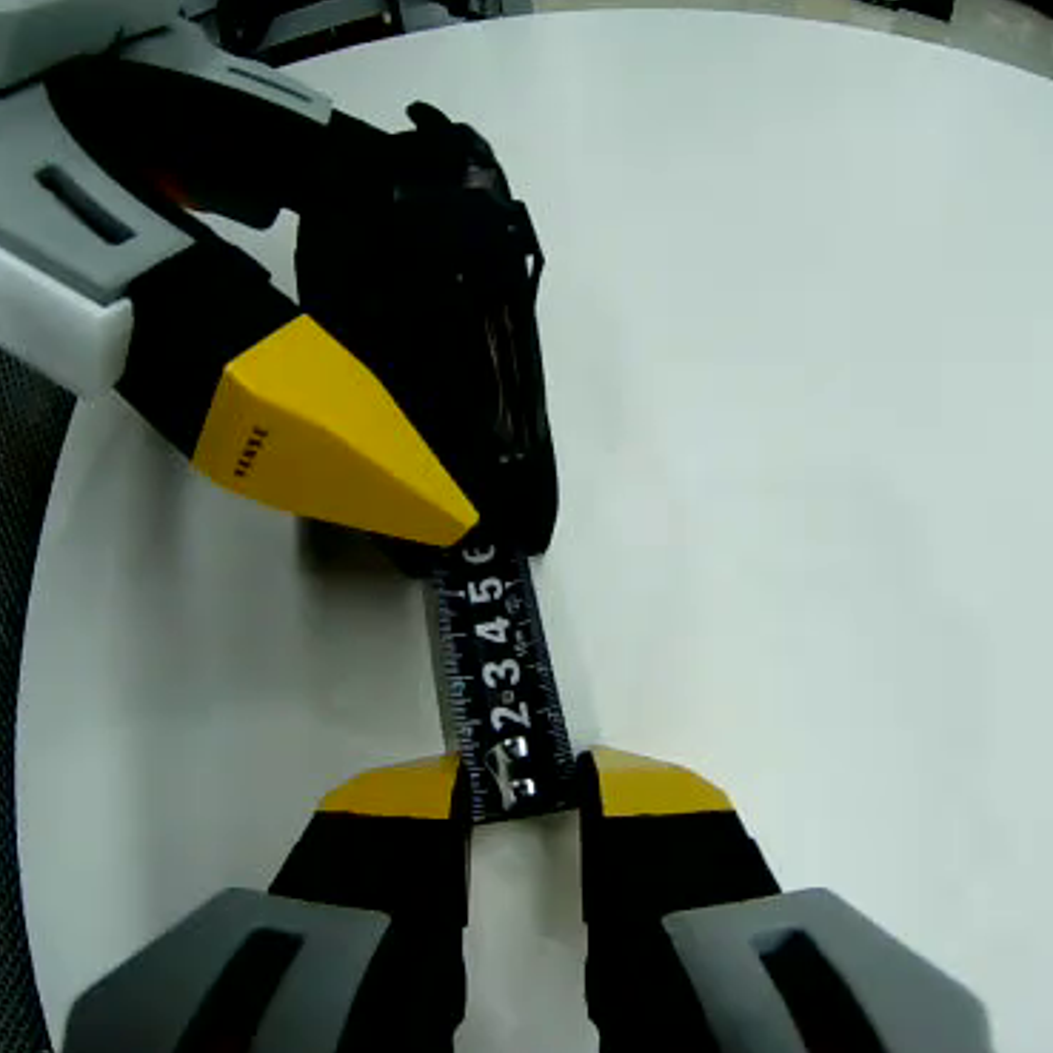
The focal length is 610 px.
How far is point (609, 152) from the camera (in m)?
0.251
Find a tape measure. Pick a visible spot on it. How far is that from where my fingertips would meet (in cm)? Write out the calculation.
Where the fingertips would meet: at (524, 747), depth ≈ 12.5 cm
Tape measure: at (506, 723), depth ≈ 11.4 cm
Forward = object depth - fingertip depth = 11.4 - 12.5 = -1.1 cm
Right of the fingertips ≈ -0.4 cm
Down from the fingertips ≈ -1.1 cm
Total distance = √(forward² + right² + down²) = √((-1.1)² + (-0.4)² + (-1.1)²) = 1.6 cm
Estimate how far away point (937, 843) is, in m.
0.100
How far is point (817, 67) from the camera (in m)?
0.316
